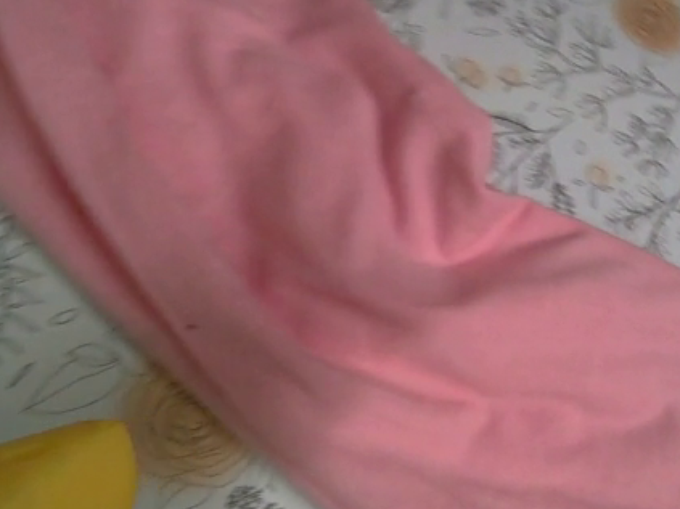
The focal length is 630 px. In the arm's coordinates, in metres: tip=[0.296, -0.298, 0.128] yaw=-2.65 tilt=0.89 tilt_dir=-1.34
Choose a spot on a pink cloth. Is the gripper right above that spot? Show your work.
Pink cloth: pixel (521, 403)
Spot straight below the gripper: (336, 463)
Offset right in the picture ≈ 0.063 m
Offset up in the picture ≈ 0.018 m
Picture right, in the arm's axes = (cos(yaw), sin(yaw)) = (cos(-2.65), sin(-2.65)) = (-0.882, -0.472)
Picture up, in the arm's axes = (-sin(yaw), cos(yaw)) = (0.472, -0.882)
Move = offset right × picture right + offset up × picture up = 0.063 × (-0.882, -0.472) + 0.018 × (0.472, -0.882) = (-0.047, -0.046) m
Goal = tip + move = (0.296, -0.298) + (-0.047, -0.046) = (0.249, -0.344) m
Length of the move = √((-0.047)² + (-0.046)²) = 0.066 m
Lined up (within 0.02 m)? 0.066 ≥ 0.02, so no
